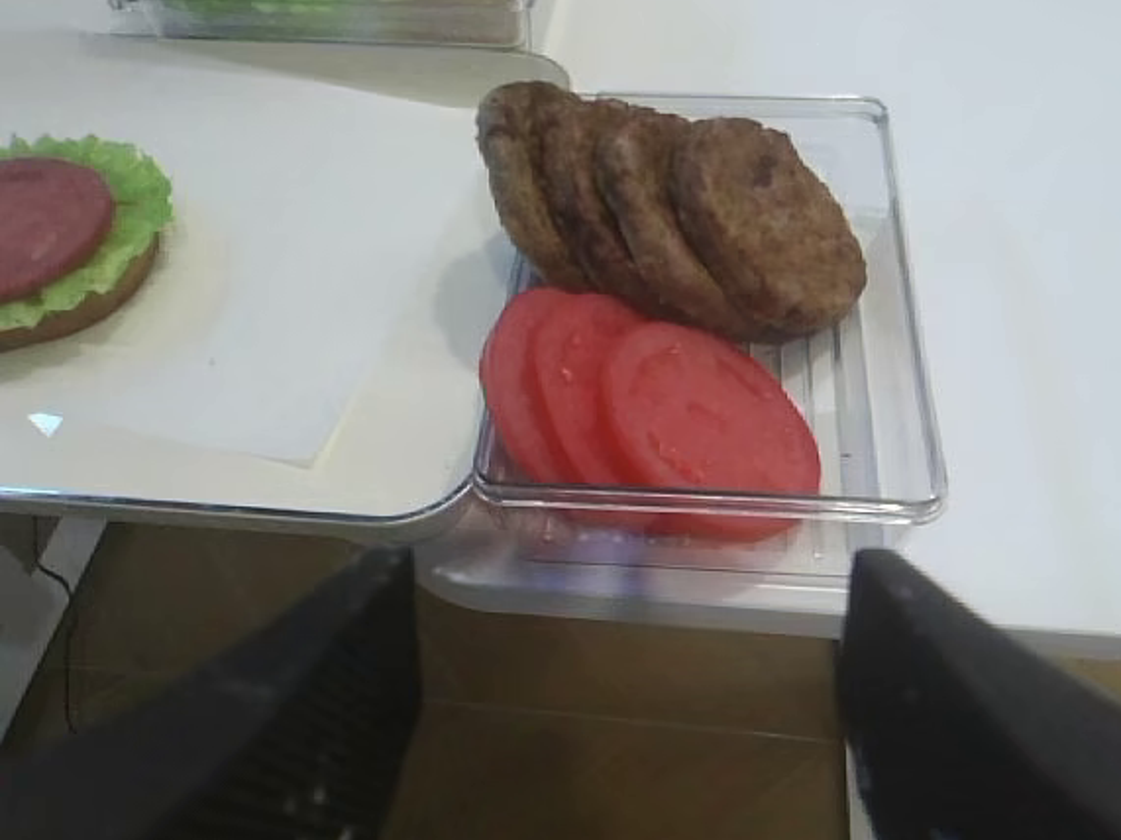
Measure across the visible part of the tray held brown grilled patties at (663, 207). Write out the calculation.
Real span ~ 7.9 cm
Opposite edges: (629, 119), (713, 333)
Span in pixels = sqrt((713 - 629)**2 + (333 - 119)**2) = 230 px
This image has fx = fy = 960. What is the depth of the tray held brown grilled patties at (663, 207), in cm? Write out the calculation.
Distance from the camera = focal length * real span / span in pixels = 960 * 7.9 / 230 = 33.0 cm
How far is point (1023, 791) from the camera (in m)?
0.071
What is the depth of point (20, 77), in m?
0.450
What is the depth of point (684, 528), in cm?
27.9
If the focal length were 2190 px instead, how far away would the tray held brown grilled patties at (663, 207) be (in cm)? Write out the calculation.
Distance from the camera = focal length * real span / span in pixels = 2190 * 7.9 / 230 = 75.2 cm
